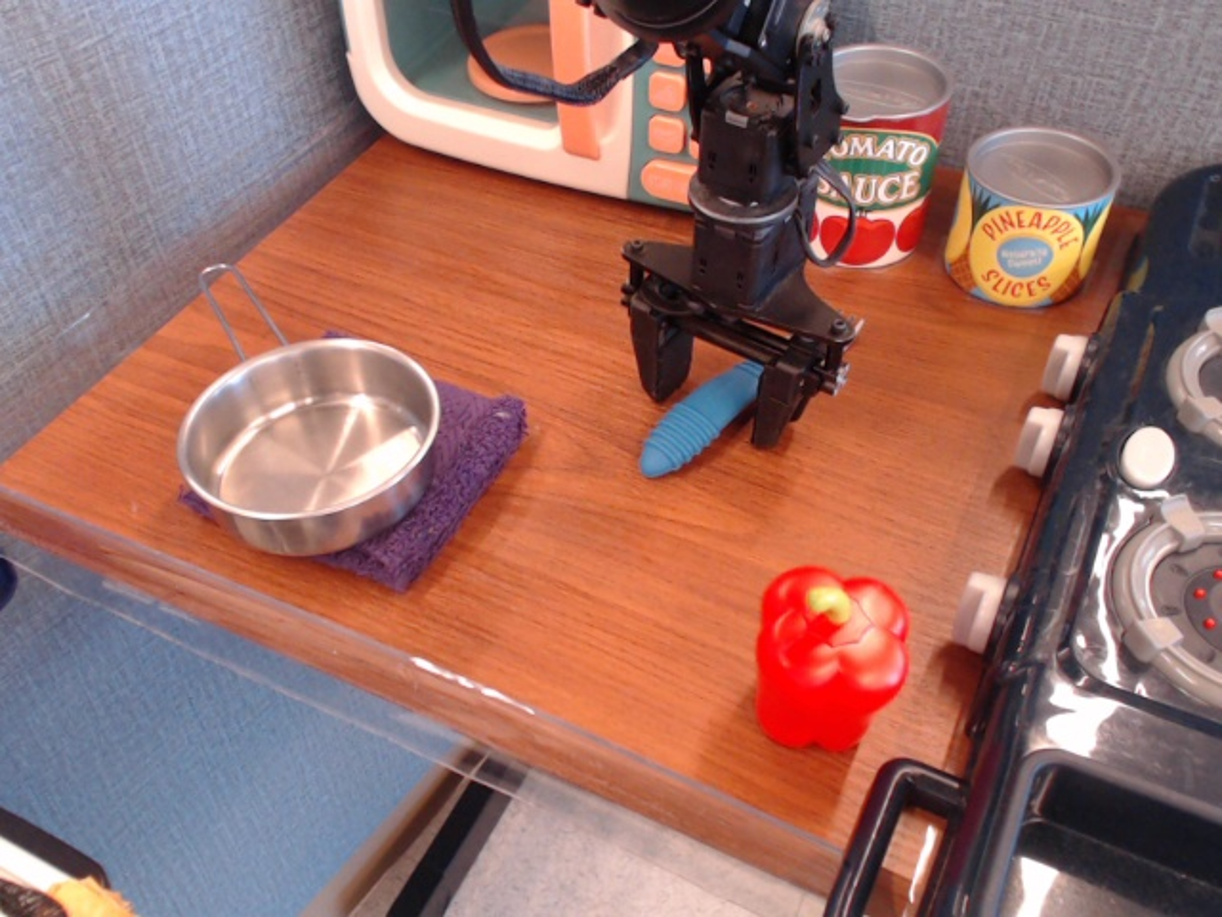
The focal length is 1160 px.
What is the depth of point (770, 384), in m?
0.456
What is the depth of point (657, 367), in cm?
49.3
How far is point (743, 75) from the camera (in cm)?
41.1
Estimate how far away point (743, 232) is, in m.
0.421
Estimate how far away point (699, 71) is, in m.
0.398
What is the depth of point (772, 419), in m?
0.469
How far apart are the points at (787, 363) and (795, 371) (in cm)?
0.4
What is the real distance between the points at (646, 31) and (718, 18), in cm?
2.0
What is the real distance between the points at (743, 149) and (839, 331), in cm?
8.0
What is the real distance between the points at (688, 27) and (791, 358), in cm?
16.6
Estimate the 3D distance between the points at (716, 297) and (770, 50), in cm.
11.5
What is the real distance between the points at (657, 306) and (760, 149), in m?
0.096
